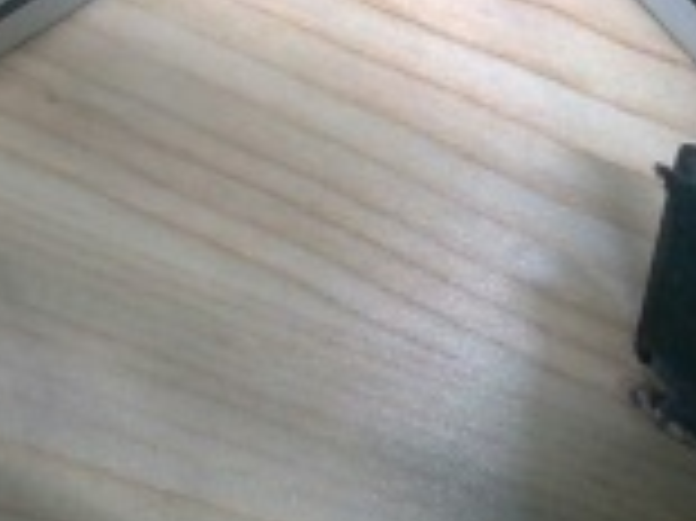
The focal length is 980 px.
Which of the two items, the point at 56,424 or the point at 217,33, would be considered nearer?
the point at 56,424

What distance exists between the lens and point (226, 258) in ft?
0.35

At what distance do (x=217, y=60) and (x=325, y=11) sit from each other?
0.61 inches

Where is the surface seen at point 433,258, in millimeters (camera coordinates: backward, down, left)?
(-111, 0, -9)

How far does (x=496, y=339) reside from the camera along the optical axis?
0.11 meters

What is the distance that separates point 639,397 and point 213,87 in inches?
2.22

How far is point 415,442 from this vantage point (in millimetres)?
103

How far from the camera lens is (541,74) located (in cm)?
12.2

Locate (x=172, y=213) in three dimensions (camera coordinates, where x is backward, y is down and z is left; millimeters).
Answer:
(-107, -5, 19)

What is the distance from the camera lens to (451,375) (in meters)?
0.11

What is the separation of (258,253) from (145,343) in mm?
16

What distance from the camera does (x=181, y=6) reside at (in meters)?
0.12

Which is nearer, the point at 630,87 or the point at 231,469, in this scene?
the point at 231,469

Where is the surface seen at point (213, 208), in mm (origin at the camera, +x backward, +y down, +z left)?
(-108, -6, 15)

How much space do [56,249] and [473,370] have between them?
0.05 meters

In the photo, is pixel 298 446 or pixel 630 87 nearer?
pixel 298 446

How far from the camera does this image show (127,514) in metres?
0.10

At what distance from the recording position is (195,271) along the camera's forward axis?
10.5cm

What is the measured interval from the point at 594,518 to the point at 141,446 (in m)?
0.04

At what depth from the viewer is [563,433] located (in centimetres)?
10.6
